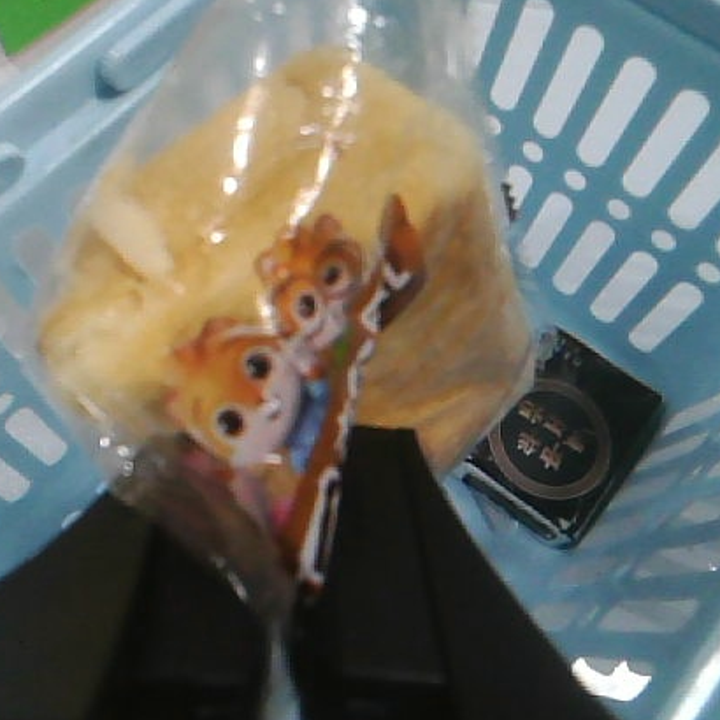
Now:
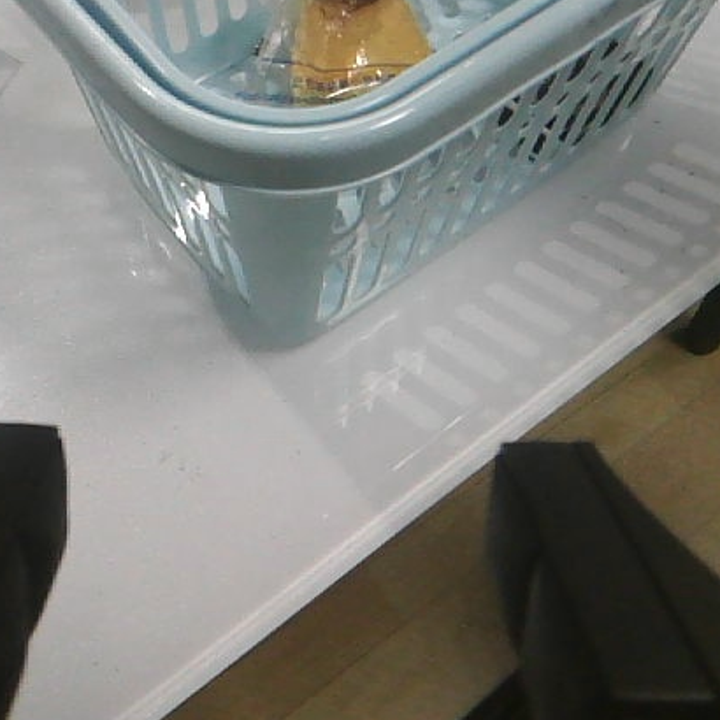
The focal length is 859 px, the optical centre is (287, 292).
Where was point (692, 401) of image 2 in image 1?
hidden
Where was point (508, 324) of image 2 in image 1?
out of view
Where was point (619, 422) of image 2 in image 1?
hidden
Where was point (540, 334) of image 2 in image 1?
out of view
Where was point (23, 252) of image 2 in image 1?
out of view
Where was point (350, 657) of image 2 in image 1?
out of view
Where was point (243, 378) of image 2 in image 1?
out of view
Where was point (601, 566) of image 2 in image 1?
on the gripper
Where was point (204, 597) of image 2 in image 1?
out of view
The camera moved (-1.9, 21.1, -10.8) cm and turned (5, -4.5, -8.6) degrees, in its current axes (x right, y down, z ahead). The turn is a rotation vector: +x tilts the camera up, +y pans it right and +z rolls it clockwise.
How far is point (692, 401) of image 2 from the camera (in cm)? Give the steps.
Match in image 1: hidden, so can't triangulate
Estimated depth ≈ 124.8 cm
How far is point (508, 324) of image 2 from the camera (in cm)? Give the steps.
Match in image 1: out of view, so can't triangulate
Estimated depth ≈ 40.3 cm
